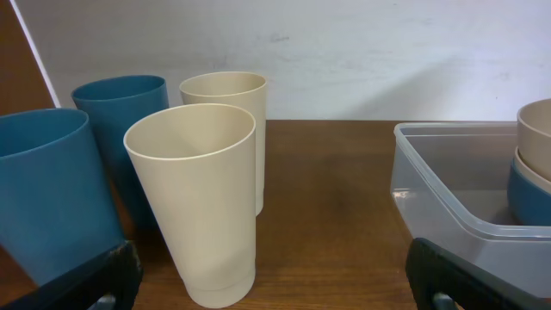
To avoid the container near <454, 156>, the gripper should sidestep left.
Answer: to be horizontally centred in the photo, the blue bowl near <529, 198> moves left.
